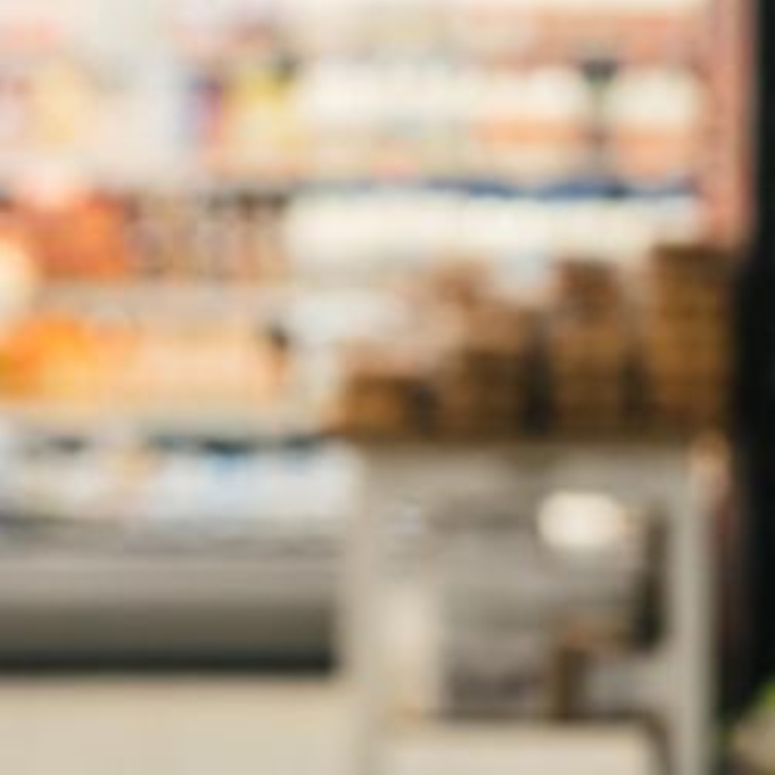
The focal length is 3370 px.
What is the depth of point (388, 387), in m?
7.094
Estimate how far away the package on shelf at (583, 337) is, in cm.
714.1
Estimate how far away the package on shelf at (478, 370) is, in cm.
712.1
